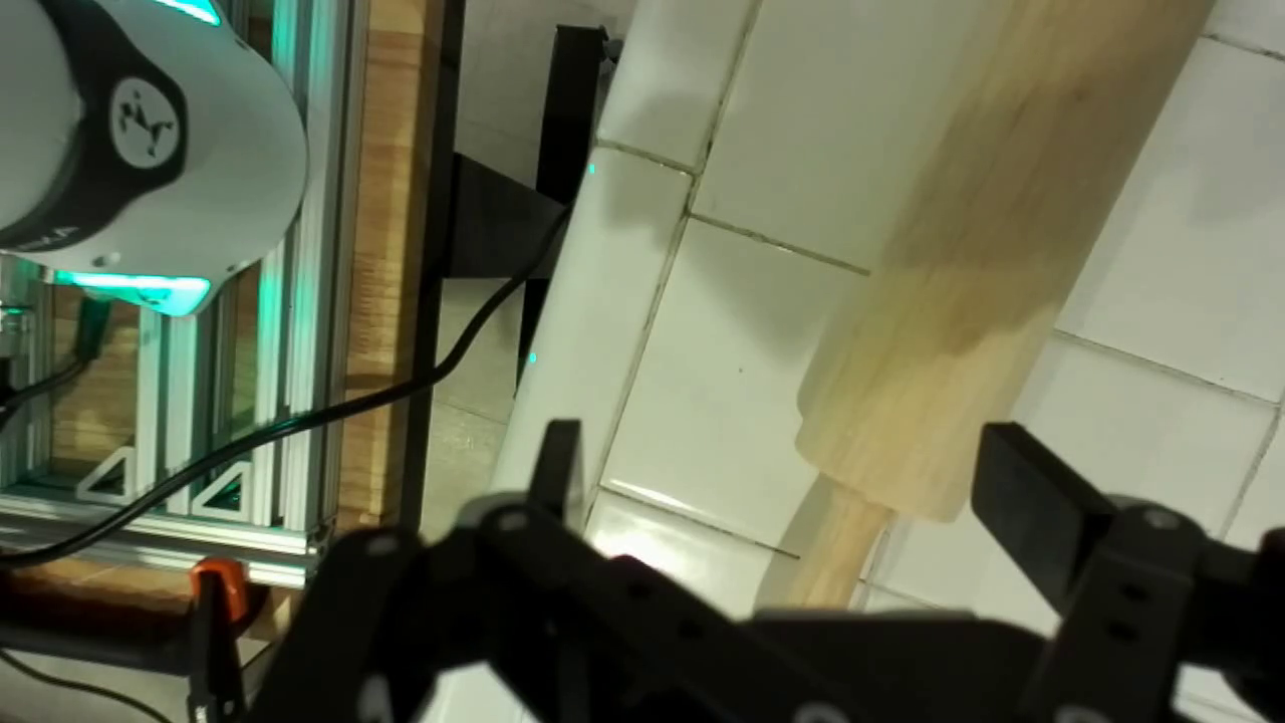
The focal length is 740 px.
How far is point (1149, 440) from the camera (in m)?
0.270
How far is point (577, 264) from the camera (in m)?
0.274
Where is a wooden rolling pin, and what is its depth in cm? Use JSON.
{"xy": [964, 302], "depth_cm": 21.1}
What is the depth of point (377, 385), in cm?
43.8
